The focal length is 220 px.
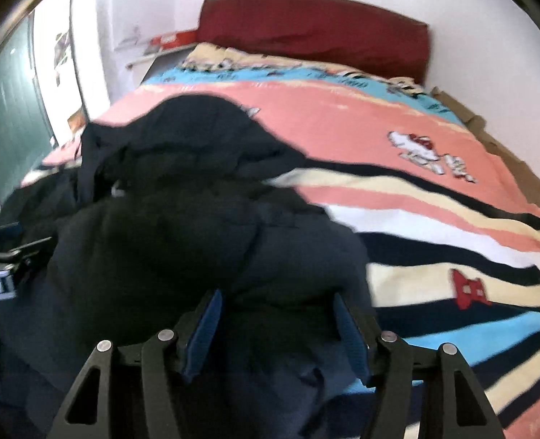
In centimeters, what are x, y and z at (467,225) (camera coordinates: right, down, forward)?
(31.9, 0.3, 25.4)

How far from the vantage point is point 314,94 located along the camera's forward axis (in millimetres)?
626

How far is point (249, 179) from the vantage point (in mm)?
262

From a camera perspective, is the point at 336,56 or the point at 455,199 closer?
the point at 455,199

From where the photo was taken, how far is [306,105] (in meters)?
0.55

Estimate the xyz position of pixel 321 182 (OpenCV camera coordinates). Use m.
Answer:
(0.074, -0.055, 0.314)

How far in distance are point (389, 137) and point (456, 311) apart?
17.03 inches

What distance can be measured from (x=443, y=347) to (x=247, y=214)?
124 millimetres

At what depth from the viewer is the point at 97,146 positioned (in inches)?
10.91

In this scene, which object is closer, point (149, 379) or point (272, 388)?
point (149, 379)

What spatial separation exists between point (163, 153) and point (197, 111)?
12.4 cm

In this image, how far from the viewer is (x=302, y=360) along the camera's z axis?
0.10 metres

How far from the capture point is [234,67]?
3.043 feet

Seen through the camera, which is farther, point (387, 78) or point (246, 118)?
point (387, 78)

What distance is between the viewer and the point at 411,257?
0.21 meters

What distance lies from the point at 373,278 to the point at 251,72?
0.98 metres

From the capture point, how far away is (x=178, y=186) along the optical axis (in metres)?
0.24
